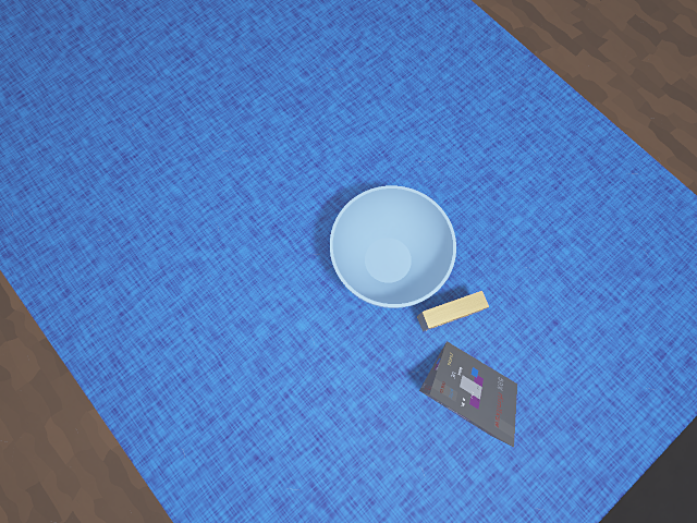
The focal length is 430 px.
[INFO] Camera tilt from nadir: 14°
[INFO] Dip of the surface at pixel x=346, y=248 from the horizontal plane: 56°
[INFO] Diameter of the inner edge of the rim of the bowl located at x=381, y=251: 139 mm
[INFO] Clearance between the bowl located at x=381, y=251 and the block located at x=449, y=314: 14 mm
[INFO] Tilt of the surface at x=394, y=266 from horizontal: 0°
